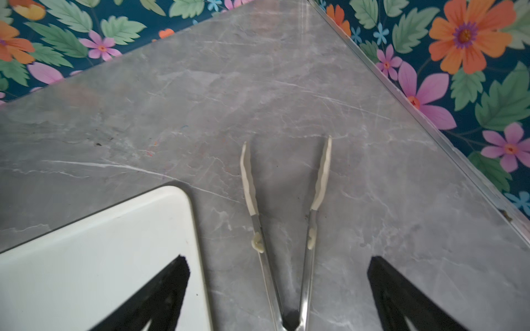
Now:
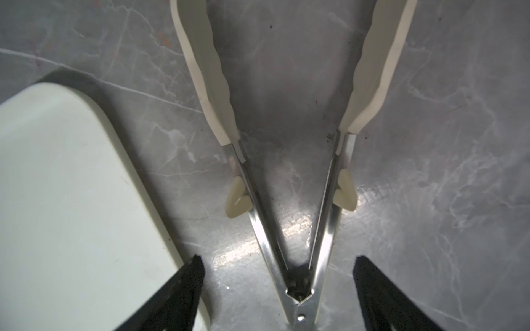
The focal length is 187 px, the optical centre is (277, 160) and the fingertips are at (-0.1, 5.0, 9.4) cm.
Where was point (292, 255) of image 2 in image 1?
[287, 302]
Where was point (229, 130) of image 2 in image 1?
[255, 208]
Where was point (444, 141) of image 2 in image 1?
[367, 219]
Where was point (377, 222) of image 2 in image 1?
[341, 272]
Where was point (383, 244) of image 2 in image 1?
[348, 291]
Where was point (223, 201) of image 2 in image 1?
[243, 257]
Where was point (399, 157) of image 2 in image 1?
[345, 228]
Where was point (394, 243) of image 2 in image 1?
[355, 290]
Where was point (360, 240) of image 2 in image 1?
[332, 287]
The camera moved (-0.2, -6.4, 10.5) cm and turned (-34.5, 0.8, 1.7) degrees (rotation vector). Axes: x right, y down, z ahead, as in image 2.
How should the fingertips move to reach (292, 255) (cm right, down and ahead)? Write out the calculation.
In image 1: (287, 302)
Lens distortion: small
Corrected for the turn = (287, 302) rotated by (34.5, -0.8, -1.7) degrees = (284, 169)
Disparity in y = 169 − 255 = -86 px
Pixels from centre = 169 − 160 = 9 px
Depth = (focal length × move down − pixels from centre × move ahead) ÷ disparity = (187 × (-6.4) − 9 × 10.5) ÷ (-86) = (-1196.8 − 94.5) ÷ (-86) = -1291.3 ÷ (-86) = 15.0 cm
Right of the camera ≈ 1.2 cm
Down from the camera ≈ 7.2 cm
From the fingertips = (right, down, depth) − fingertips = (1.2, 7.2, 15.0) − (-0.1, 5.0, 9.4) = (1.3, 2.2, 5.6) cm
Between the fingers? no
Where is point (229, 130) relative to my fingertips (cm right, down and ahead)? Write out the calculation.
In image 1: (255, 208)
Lens distortion: small, but non-square pixels can throw off triangulation
Estimated depth ≈ 10.9 cm
Right of the camera = (x − centre x) × depth ÷ focal length = (229 − 277) × 10.9 ÷ 187 = -2.8 cm
Down from the camera = (y − centre y) × depth ÷ focal length = (130 − 160) × 10.9 ÷ 187 = -1.7 cm
From the fingertips = (right, down, depth) − fingertips = (-2.8, -1.7, 10.9) − (-0.1, 5.0, 9.4) = (-2.7, -6.7, 1.5) cm
Between the fingers? no
